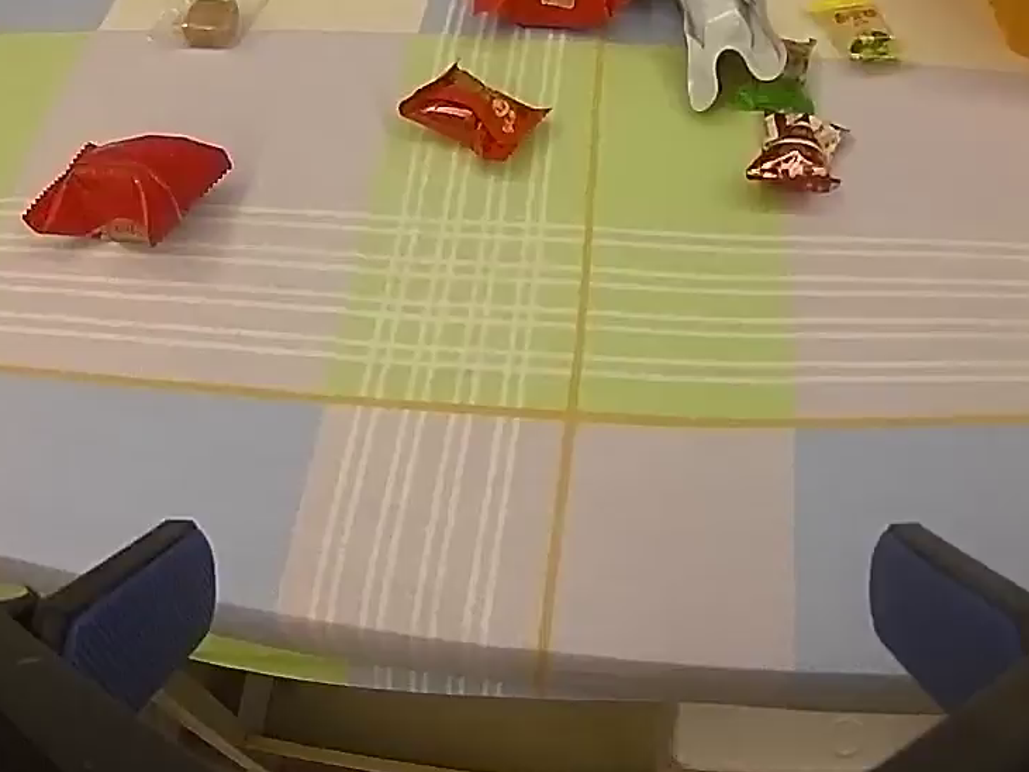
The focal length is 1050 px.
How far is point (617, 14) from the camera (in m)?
0.45
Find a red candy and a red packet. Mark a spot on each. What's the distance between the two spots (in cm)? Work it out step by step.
Red candy: at (473, 109), depth ≈ 38.4 cm
Red packet: at (128, 186), depth ≈ 34.4 cm
Difference in the image plane ≈ 12.2 cm
Depth difference = 38.4 - 34.4 = 4.0 cm
Total distance = √(difference in the image plane² + depth difference²) = √(12.2² + 4.0²) = 12.8 cm
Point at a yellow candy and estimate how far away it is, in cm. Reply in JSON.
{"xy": [860, 28], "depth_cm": 42.7}
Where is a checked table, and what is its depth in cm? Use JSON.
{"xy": [572, 345], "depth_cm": 34.6}
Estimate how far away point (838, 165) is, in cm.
39.6
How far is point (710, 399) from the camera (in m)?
0.33
